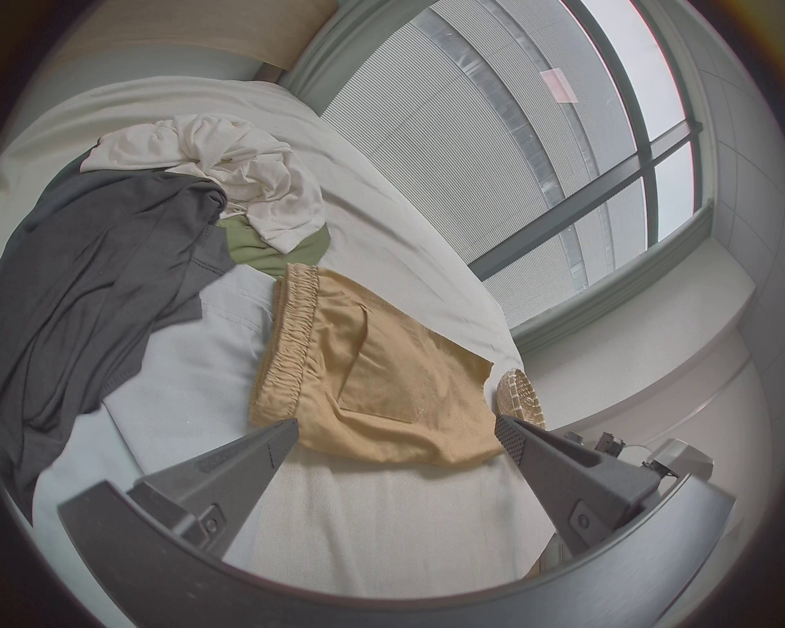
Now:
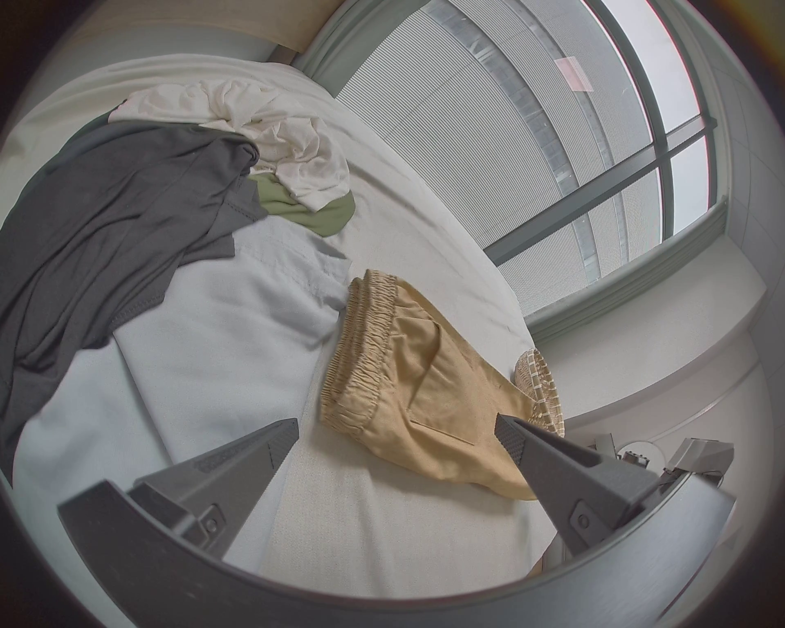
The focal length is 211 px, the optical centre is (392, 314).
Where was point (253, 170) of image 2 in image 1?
[223, 214]
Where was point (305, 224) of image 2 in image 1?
[276, 267]
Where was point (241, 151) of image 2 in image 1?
[208, 200]
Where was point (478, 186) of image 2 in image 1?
[463, 201]
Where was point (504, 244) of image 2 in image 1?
[491, 257]
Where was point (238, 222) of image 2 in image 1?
[206, 279]
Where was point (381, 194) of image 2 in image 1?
[360, 221]
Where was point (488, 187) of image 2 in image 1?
[473, 202]
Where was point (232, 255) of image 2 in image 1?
[199, 317]
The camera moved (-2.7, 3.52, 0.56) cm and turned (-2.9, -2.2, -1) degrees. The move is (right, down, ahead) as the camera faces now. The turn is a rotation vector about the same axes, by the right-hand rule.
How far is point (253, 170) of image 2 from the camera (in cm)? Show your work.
Match in image 1: (223, 214)
Lens distortion: too large to triangulate
Depth by eye ≈ 18.0 cm
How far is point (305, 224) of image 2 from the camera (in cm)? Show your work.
Match in image 1: (276, 267)
Lens distortion: too large to triangulate
Depth by eye ≈ 21.9 cm
